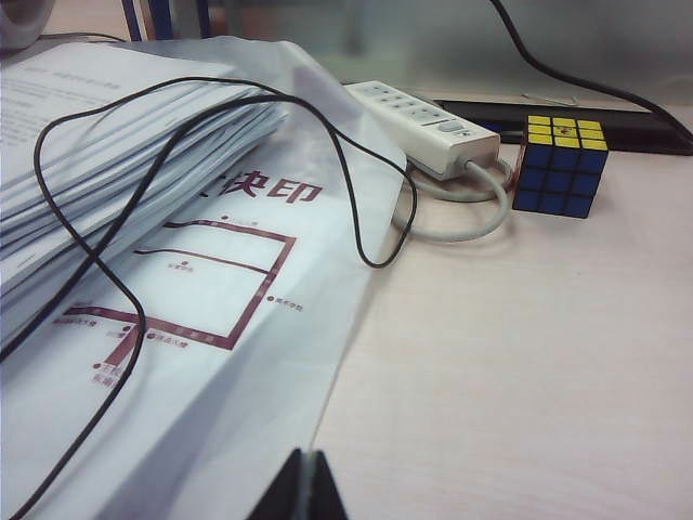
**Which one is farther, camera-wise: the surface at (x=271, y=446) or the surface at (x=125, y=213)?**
surface at (x=125, y=213)

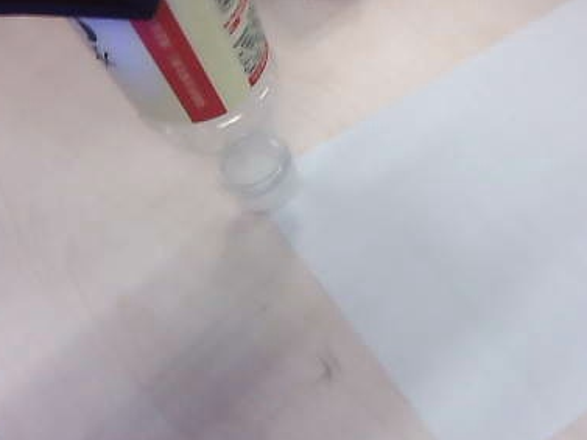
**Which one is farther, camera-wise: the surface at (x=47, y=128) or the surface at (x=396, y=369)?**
surface at (x=47, y=128)

